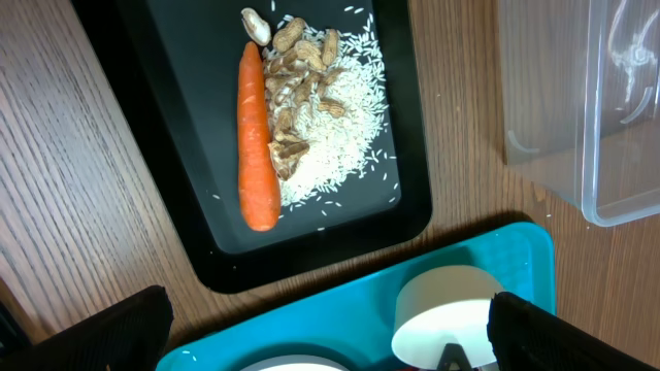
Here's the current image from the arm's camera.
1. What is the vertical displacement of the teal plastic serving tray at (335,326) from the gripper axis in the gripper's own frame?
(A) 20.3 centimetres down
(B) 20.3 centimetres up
(A)
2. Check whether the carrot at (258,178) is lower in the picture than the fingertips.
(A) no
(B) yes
(A)
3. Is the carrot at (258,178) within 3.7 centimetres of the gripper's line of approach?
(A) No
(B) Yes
(A)
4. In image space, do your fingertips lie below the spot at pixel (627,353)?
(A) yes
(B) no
(B)
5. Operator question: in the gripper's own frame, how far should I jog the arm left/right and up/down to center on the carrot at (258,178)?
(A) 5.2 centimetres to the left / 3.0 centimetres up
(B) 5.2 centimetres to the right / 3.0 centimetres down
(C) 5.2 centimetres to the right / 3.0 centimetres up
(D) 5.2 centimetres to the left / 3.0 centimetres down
(D)
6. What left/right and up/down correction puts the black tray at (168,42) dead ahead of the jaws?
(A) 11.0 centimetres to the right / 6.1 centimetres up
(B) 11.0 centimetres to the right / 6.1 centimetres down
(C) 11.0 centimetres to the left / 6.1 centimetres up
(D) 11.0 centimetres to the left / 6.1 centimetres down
(C)
